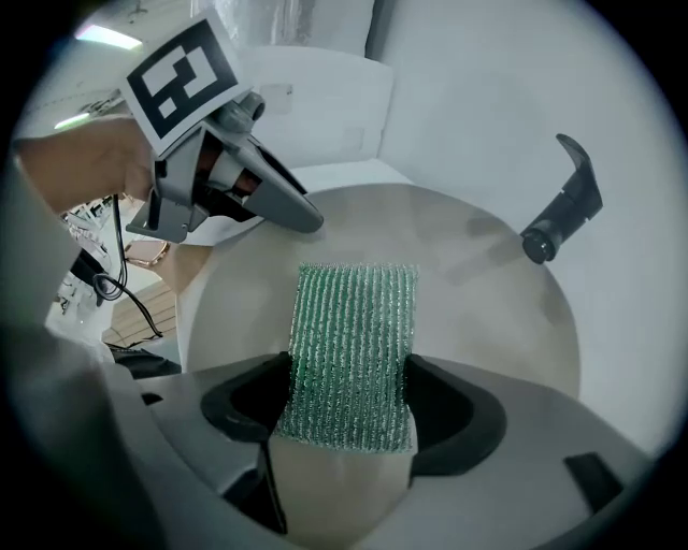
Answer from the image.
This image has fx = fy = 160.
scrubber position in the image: (354,345)
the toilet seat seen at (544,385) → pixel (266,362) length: toilet seat not visible
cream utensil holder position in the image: not found
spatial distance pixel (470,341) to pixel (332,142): 43.4 centimetres
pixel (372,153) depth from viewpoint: 35.3 centimetres
